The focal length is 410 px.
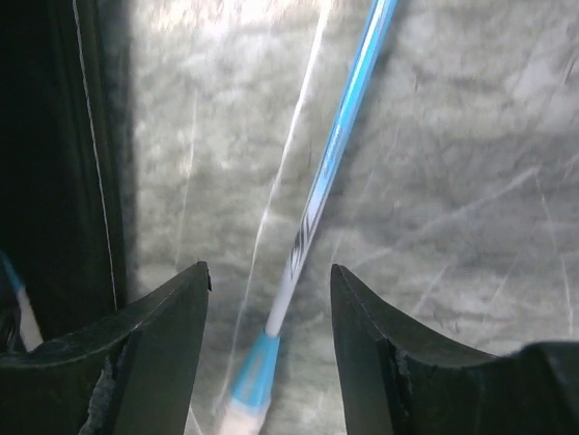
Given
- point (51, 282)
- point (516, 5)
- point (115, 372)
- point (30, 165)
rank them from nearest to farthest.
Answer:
point (115, 372) → point (516, 5) → point (30, 165) → point (51, 282)

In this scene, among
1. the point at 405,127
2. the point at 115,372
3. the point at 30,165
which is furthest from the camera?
the point at 30,165

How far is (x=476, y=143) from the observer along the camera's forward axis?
0.453 feet

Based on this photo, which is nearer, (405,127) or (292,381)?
(405,127)

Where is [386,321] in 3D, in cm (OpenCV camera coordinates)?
(2.2, 2.3, 9.2)

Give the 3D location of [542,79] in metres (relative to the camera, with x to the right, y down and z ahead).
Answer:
(0.077, -0.042, 0.124)

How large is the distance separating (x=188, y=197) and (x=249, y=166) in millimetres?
37

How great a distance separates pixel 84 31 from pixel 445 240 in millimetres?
167

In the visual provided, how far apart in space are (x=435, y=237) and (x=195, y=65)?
11.4cm

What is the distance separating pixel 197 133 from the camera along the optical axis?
0.17m

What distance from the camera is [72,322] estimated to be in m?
0.24

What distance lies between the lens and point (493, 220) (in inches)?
5.78

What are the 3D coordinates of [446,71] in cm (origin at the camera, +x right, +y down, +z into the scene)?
(5.1, -4.7, 13.2)

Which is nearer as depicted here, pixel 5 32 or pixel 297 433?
pixel 5 32

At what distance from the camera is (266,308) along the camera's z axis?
20.1 centimetres

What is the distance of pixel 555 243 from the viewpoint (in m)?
0.14

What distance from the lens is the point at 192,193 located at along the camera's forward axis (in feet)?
0.61

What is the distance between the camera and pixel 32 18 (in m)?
0.17

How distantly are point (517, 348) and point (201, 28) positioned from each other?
177 millimetres

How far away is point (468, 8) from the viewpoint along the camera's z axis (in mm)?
123

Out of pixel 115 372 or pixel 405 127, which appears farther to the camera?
pixel 405 127

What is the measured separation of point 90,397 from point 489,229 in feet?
0.45

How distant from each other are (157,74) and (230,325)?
0.13 m
